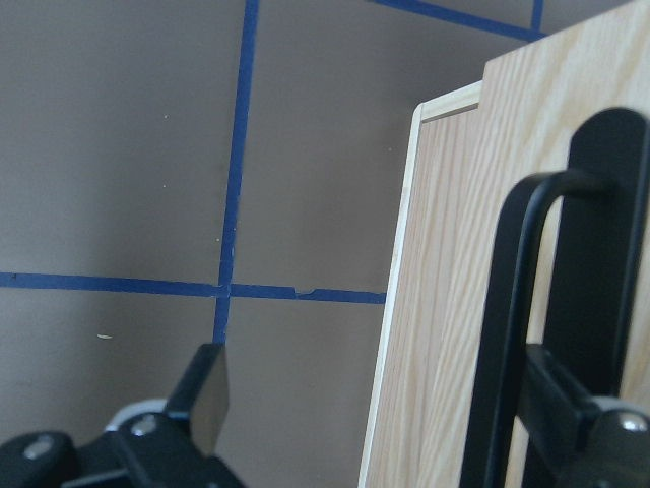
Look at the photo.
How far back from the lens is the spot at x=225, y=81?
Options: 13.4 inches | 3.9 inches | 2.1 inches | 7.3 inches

13.4 inches

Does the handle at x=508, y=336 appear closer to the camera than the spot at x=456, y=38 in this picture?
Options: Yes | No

Yes

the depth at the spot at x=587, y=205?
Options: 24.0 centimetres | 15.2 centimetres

15.2 centimetres

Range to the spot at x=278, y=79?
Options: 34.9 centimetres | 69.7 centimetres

34.9 centimetres

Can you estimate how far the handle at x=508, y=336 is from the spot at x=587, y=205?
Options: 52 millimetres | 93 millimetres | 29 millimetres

52 millimetres

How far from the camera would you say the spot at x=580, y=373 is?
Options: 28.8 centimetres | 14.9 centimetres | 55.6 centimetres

14.9 centimetres

